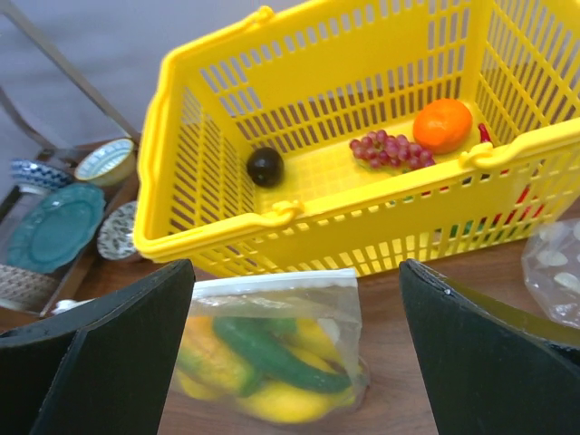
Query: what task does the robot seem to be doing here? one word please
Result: sorting
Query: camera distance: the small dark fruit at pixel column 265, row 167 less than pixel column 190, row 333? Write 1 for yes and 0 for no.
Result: 0
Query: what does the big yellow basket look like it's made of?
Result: it looks like it's made of plastic.
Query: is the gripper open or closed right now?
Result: the gripper is open.
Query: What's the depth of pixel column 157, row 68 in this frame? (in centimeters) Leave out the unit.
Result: 69.1
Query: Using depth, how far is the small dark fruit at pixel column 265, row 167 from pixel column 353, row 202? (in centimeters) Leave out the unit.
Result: 31.9
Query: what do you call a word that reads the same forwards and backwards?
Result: a palindrome
